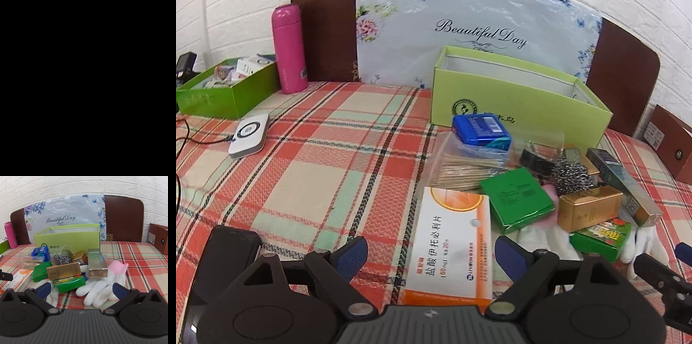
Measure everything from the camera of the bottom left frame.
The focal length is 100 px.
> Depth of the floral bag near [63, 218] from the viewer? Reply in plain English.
Roughly 18.5 in.
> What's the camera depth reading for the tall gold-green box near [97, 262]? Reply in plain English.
About 8.4 in from the camera.
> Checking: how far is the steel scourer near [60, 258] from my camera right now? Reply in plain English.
The depth is 9.9 in.
